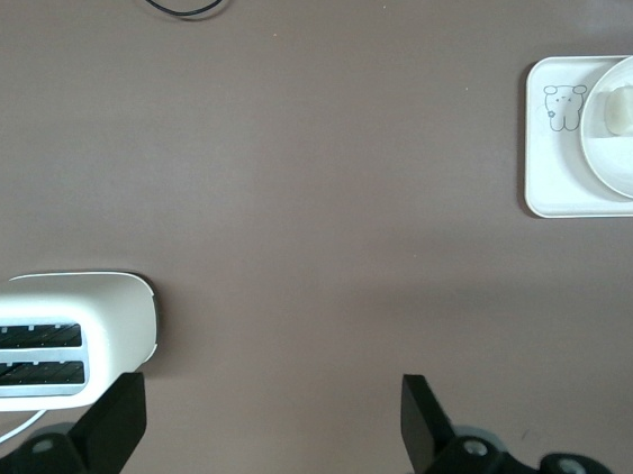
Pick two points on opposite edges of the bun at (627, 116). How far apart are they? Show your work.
True size ≈ 6.8 cm
Edge pixels: (625, 86), (629, 136)
Size in the image = sqrt((629 - 625)^2 + (136 - 86)^2) = 50 px
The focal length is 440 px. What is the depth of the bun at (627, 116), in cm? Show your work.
Distance from the camera = focal length * true size / size in the image = 440 * 6.8 / 50 = 59.8 cm
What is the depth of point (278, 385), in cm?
63.4
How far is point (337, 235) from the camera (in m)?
0.619
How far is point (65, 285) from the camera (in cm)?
53.5
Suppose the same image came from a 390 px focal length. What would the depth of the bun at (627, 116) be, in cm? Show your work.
Distance from the camera = focal length * true size / size in the image = 390 * 6.8 / 50 = 53.0 cm
